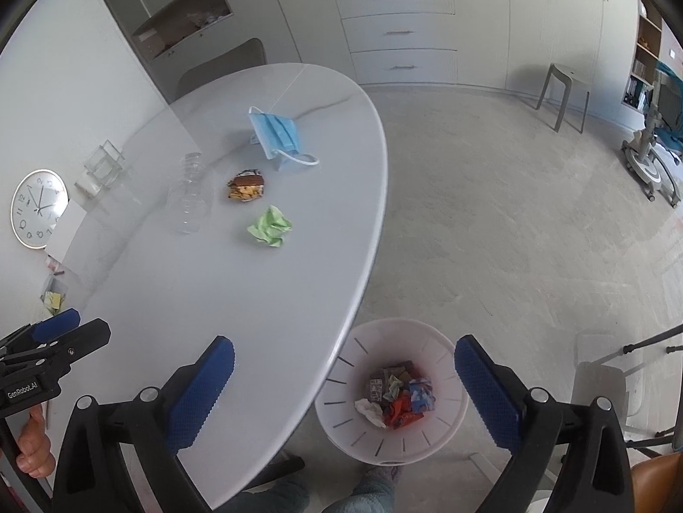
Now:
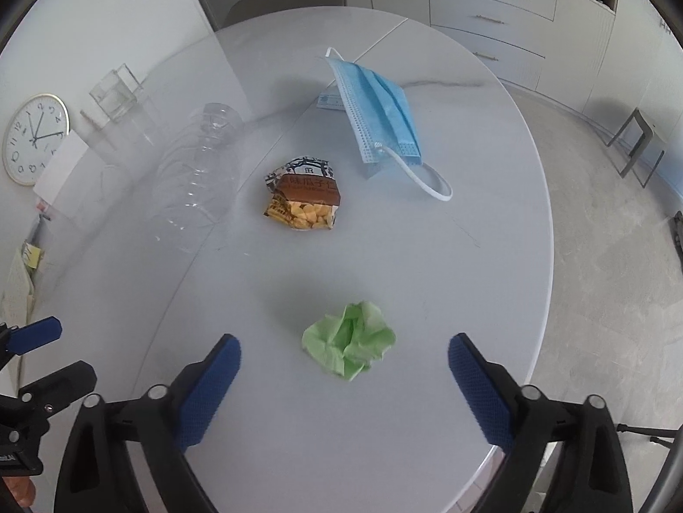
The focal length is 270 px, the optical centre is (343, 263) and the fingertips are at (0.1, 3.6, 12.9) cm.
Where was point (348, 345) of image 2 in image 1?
[268, 228]
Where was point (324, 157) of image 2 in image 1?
[255, 167]
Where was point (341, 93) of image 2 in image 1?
[256, 132]
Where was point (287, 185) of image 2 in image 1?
[236, 180]
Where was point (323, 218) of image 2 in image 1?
[256, 191]
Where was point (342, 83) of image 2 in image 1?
[256, 126]
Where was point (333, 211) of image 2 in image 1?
[261, 187]
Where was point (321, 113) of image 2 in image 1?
[252, 146]
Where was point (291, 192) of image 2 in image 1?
[239, 182]
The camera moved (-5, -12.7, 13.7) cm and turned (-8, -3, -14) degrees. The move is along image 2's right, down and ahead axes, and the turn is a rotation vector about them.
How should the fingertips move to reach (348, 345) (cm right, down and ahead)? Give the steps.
Match in image 1: (268, 228)
Lens distortion: small
Corrected for the turn = (268, 228) rotated by (8, 3, 14) degrees = (296, 174)
Shift in y = 174 - 345 = -171 px
Pixels from centre = 174 - 263 = -89 px
Depth = (focal length * move down - pixels from centre * move ahead) / shift = (270 * (-12.7) - (-89) * 13.7) / (-171) = (-3429 - (-1219.3)) / (-171) = -2209.7 / (-171) = 12.9 cm
Right of the camera = (x - centre x) * depth / focal length = (348 - 343) * 12.9 / 270 = 0.2 cm
Down from the camera = (y - centre y) * depth / focal length = (345 - 263) * 12.9 / 270 = 3.9 cm
Offset = (right, down, depth) - fingertips = (0.2, 3.9, 12.9) - (0.1, 3.6, 12.9) = (0.1, 0.3, 0.0) cm
Between the fingers? yes
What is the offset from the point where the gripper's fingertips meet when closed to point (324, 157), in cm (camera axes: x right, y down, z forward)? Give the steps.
Match in image 1: (255, 167)
Lens distortion: too large to triangulate
Depth: about 20.5 cm
Right of the camera: about -1.6 cm
Down from the camera: about -8.6 cm
Offset = (right, down, depth) - fingertips = (-1.6, -8.6, 20.5) - (0.1, 3.6, 12.9) = (-1.7, -12.2, 7.6) cm
Between the fingers? no
